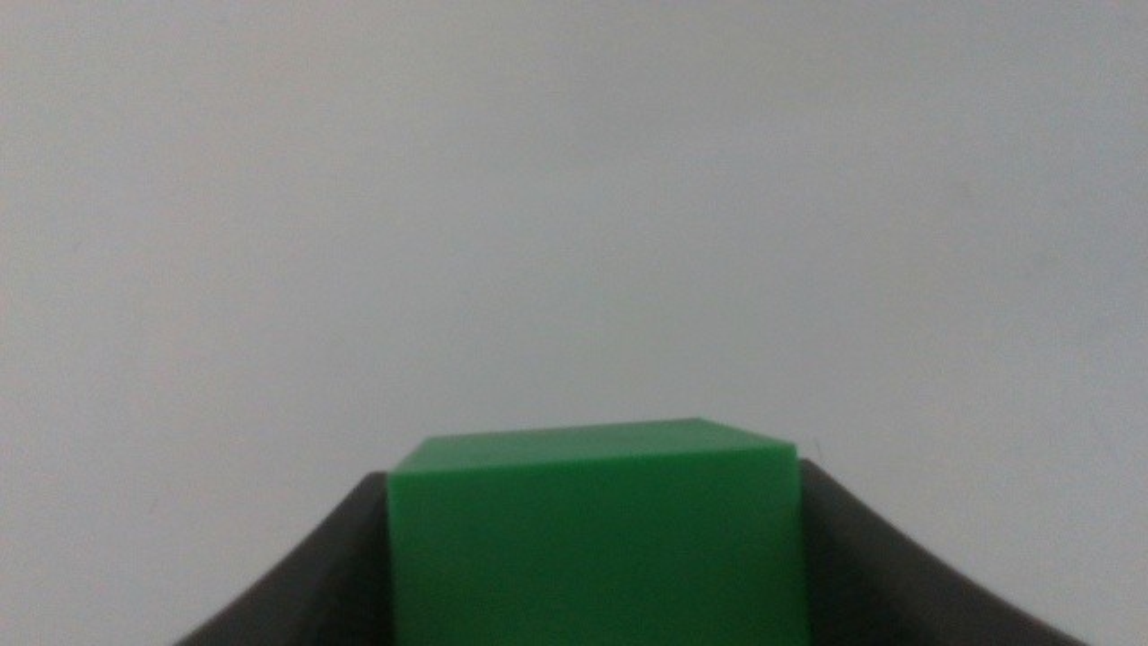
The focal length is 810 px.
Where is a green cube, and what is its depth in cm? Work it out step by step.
Position in the image: (596, 535)
Opposite edges: (391, 532), (799, 532)
Span in pixels = 799 − 391 = 408 px
True span ≈ 5.1 cm
Depth = focal length × true span ÷ span in pixels = 810 × 5.1 ÷ 408 = 10.1 cm
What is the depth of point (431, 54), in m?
0.287
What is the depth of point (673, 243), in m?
0.288
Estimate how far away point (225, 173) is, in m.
0.271
